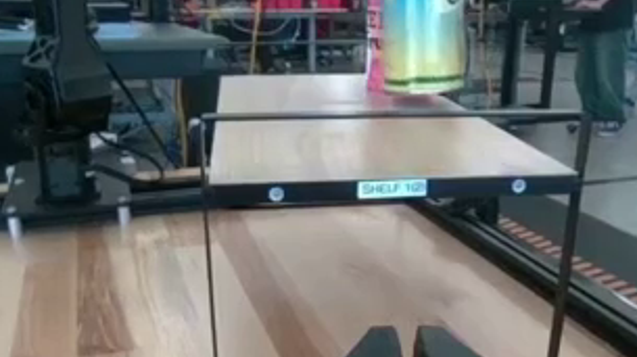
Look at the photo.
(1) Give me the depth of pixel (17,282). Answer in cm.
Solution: Somewhere near 58.0 cm.
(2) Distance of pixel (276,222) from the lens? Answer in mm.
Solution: The depth is 725 mm.
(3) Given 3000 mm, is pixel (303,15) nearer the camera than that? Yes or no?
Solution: no
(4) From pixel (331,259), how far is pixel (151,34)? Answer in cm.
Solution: My estimate is 93.5 cm.
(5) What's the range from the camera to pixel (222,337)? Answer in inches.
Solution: Pixel (222,337) sits about 19.2 in away.
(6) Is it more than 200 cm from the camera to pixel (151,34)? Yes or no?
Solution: no
